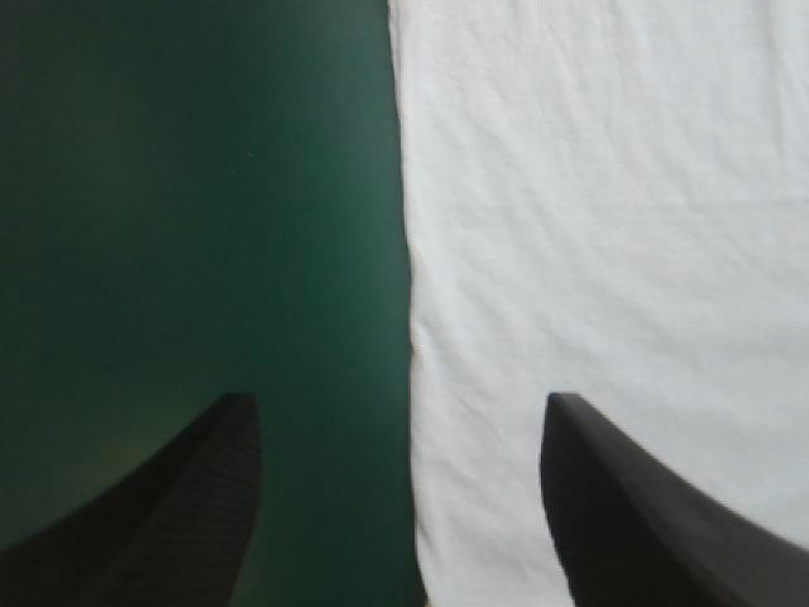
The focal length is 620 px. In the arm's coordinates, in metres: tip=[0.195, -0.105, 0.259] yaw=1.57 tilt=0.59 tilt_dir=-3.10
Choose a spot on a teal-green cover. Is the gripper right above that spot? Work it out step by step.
Teal-green cover: at (190, 190)
Going straight down, the gripper lands at: (416, 424)
Offset right in the image ≈ -0.114 m
Offset up in the image ≈ 0.122 m
Image right, in the arm's axes = (cos(yaw), sin(yaw)) = (cos(1.57), sin(1.57)) = (0.001, 1.000)
Image up, in the arm's axes = (-sin(yaw), cos(yaw)) = (-1.000, 0.001)
Move = offset right · image right + offset up · image up = -0.114 · (0.001, 1.000) + 0.122 · (-1.000, 0.001) = (-0.122, -0.114) m
Target = tip + move = (0.195, -0.105) + (-0.122, -0.114) = (0.073, -0.219) m
Distance to move = √((-0.122)² + (-0.114)²) = 0.167 m
Lined up (within 0.02 m)? 0.167 ≥ 0.02, so no
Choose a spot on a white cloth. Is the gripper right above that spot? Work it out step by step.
White cloth: at (606, 190)
Going straight down, the gripper lands at: (416, 424)
Offset right in the image ≈ 0.098 m
Offset up in the image ≈ 0.112 m
Image right, in the arm's axes = (cos(yaw), sin(yaw)) = (cos(1.57), sin(1.57)) = (0.001, 1.000)
Image up, in the arm's axes = (-sin(yaw), cos(yaw)) = (-1.000, 0.001)
Move = offset right · image right + offset up · image up = 0.098 · (0.001, 1.000) + 0.112 · (-1.000, 0.001) = (-0.112, 0.098) m
Target = tip + move = (0.195, -0.105) + (-0.112, 0.098) = (0.083, -0.007) m
Distance to move = √((-0.112)² + 0.098²) = 0.149 m
Lined up (within 0.02 m)? 0.149 ≥ 0.02, so no
